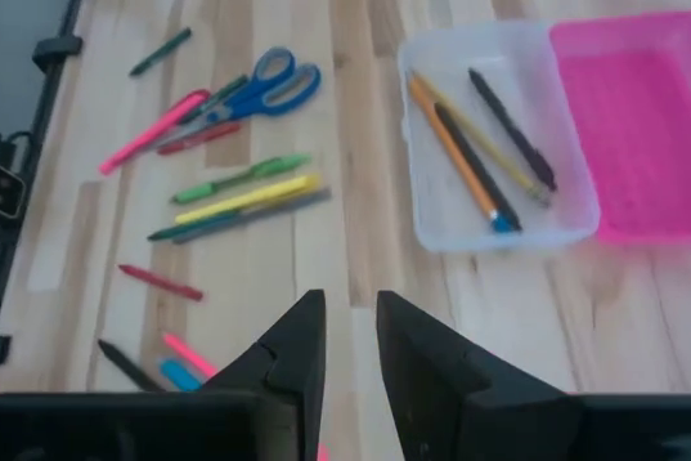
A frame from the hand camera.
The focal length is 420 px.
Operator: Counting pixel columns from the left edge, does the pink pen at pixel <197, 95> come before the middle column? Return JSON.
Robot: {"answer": "yes"}
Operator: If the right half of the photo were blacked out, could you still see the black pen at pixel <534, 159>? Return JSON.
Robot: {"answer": "no"}
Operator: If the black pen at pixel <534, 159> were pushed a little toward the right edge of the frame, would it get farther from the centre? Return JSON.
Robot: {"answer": "yes"}
